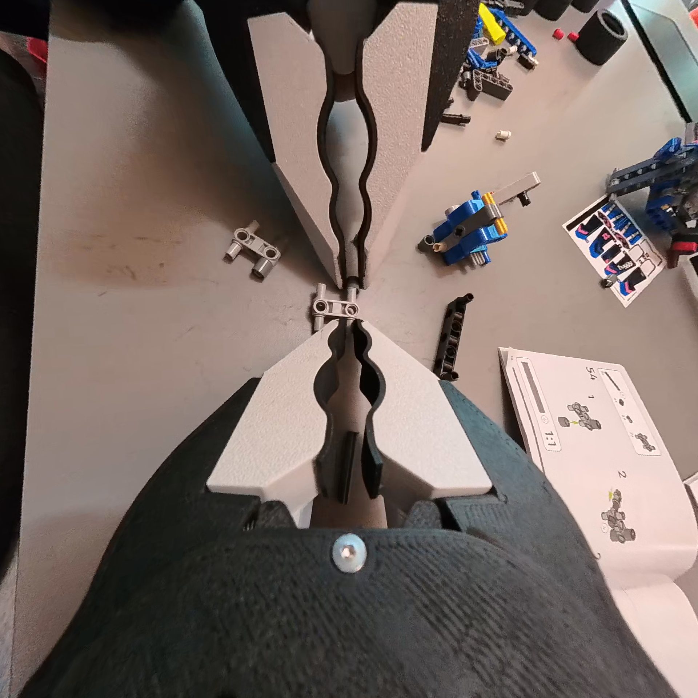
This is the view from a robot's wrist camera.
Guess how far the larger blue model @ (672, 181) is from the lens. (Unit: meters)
~0.232 m
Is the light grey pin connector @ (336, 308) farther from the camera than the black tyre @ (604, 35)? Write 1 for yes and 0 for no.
0
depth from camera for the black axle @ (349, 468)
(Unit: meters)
~0.133 m
